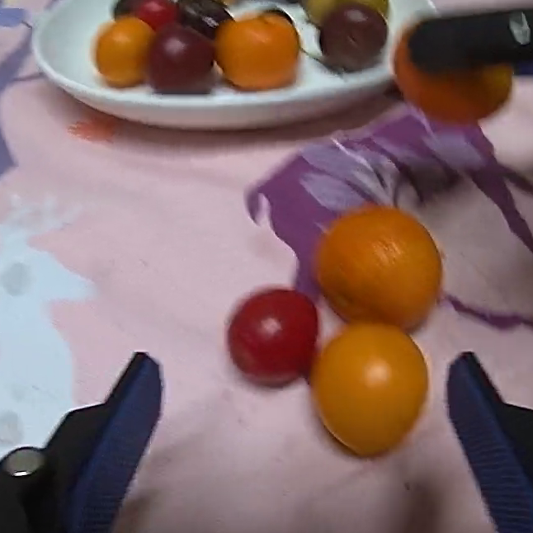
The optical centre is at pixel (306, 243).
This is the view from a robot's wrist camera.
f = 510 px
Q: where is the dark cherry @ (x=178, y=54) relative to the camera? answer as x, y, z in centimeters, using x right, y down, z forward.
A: (-6.2, -8.9, 23.7)
